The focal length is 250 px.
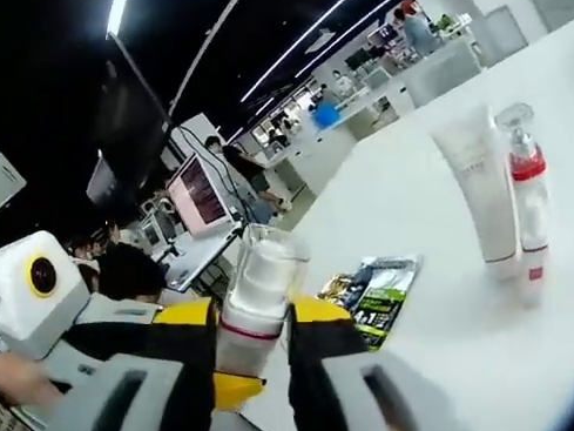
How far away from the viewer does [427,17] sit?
3.208 m

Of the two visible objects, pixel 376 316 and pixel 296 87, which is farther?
pixel 296 87

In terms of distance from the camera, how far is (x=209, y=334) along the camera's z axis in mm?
84

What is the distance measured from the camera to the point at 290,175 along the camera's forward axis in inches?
154.38

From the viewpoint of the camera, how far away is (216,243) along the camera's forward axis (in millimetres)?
667

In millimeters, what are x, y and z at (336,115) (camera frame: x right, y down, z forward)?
(623, -1184, 2775)

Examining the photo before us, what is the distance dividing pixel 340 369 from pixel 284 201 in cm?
373.6

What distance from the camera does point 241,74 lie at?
411.1 centimetres

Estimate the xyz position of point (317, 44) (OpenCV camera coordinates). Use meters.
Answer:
(0.795, -3.691, 4.433)

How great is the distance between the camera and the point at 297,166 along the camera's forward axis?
317.6 cm

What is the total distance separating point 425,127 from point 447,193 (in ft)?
1.416

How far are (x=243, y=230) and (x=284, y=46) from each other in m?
4.628

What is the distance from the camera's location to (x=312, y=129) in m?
2.927

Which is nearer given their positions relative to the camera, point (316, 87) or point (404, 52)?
point (404, 52)

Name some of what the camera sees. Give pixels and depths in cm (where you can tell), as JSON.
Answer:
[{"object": "sachets", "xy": [376, 293], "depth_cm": 33.0}, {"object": "upright white tube", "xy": [477, 196]}]

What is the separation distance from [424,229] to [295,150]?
2.818 metres

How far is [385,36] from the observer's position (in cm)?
351.8
